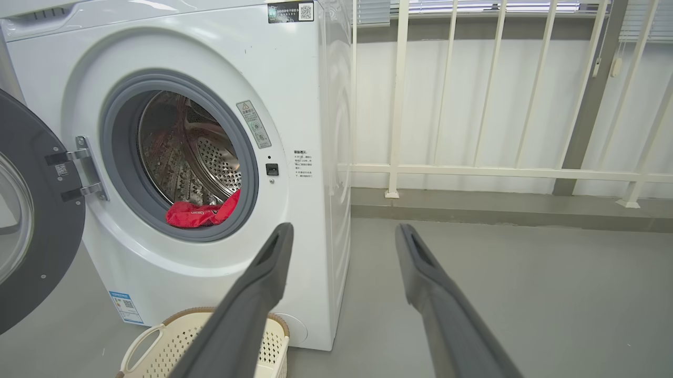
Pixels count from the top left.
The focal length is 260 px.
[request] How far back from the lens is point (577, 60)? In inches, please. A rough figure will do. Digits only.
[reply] 40
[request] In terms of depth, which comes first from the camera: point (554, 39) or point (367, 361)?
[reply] point (367, 361)
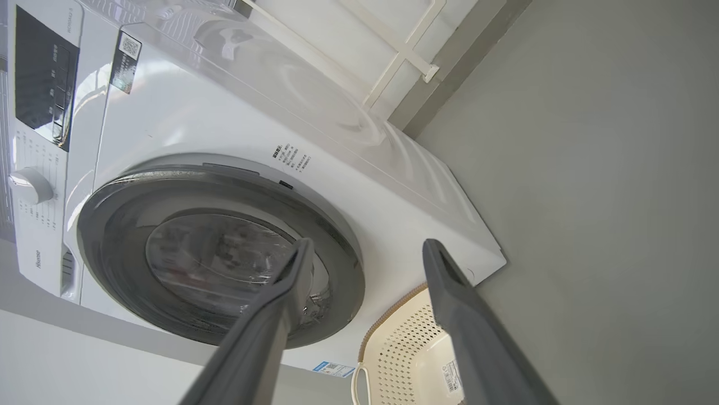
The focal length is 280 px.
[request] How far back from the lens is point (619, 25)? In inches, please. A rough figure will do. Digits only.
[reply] 21
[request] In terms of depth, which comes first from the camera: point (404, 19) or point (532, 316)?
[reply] point (532, 316)
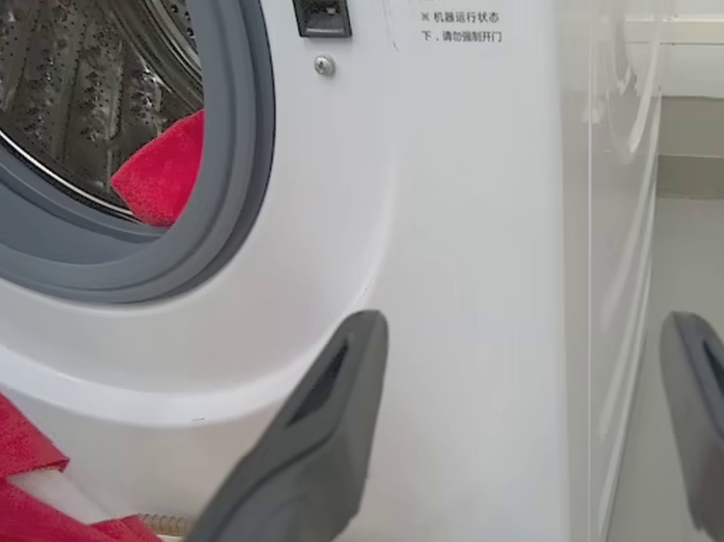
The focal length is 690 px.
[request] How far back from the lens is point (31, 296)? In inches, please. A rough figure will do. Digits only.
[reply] 18
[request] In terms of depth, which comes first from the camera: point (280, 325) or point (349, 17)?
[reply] point (349, 17)
